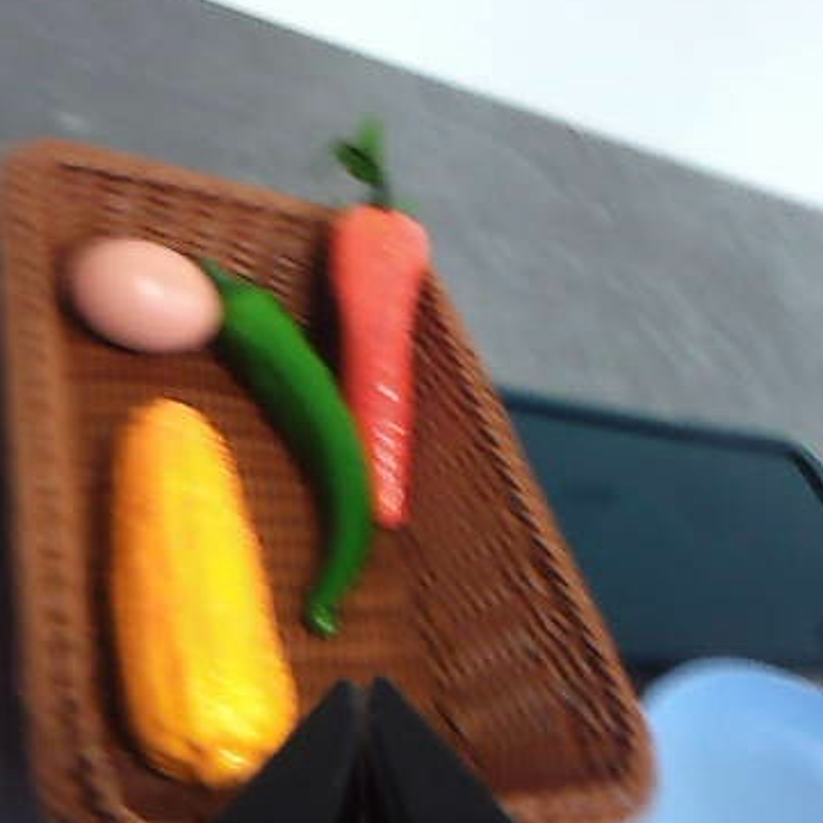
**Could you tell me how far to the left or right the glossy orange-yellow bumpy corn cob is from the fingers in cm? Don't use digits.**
five centimetres to the left

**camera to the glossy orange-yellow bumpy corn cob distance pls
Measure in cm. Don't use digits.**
thirty centimetres

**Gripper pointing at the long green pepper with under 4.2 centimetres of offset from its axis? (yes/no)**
no

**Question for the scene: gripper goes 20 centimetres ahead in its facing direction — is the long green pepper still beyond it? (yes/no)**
yes

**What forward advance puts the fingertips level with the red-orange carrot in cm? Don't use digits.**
thirty-two centimetres

